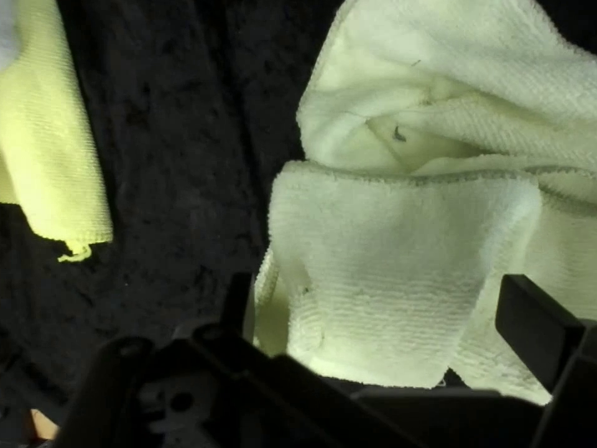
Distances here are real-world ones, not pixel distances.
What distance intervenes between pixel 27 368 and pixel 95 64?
0.216m

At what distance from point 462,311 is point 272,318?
0.086 metres

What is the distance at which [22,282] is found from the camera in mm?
289

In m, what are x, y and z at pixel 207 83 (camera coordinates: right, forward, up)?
(-0.044, 0.222, 0.069)

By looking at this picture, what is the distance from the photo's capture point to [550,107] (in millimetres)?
175

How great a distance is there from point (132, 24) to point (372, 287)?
6.61 inches

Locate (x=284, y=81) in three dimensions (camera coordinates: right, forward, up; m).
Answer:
(-0.007, 0.217, 0.068)

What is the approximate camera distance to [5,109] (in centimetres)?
21.5

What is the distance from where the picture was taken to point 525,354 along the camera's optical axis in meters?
0.143

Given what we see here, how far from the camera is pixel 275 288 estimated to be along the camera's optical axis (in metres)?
0.213

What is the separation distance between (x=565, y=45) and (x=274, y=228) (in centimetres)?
13.1

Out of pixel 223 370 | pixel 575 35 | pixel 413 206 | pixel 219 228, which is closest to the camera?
pixel 223 370

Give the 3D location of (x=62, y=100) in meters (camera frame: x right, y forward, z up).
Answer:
(-0.115, 0.221, 0.060)

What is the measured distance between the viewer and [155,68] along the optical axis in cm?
22.4

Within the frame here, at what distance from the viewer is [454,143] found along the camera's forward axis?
0.646ft

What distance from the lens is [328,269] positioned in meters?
0.163

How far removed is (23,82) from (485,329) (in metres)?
0.233

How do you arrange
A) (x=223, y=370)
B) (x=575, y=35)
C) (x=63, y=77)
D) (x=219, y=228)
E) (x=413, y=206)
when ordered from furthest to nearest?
(x=219, y=228) → (x=63, y=77) → (x=575, y=35) → (x=413, y=206) → (x=223, y=370)

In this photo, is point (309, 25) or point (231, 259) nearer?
point (309, 25)

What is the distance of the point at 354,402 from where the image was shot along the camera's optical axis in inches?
3.31

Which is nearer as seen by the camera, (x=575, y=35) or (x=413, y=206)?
(x=413, y=206)

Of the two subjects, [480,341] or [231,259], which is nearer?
[480,341]

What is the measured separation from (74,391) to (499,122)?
0.317 metres
